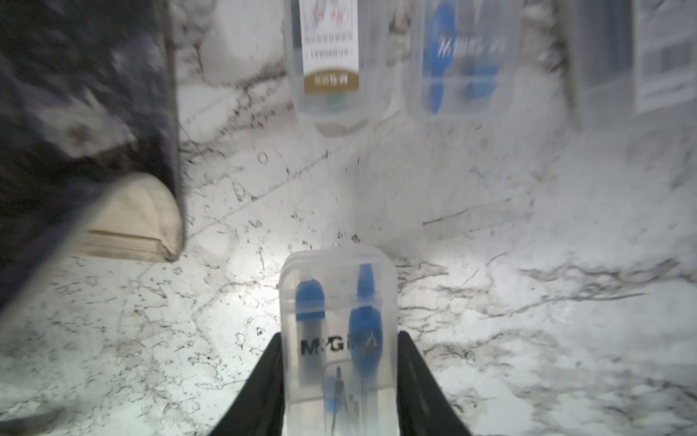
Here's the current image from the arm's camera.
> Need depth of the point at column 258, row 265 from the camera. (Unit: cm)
14.4 cm
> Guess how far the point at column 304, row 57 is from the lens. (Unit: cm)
10.8 cm
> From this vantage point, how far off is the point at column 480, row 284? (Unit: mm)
140 mm
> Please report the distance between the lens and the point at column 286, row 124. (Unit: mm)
130 mm
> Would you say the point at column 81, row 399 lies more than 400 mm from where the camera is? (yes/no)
no
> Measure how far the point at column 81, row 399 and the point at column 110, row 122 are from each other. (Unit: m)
0.182 m
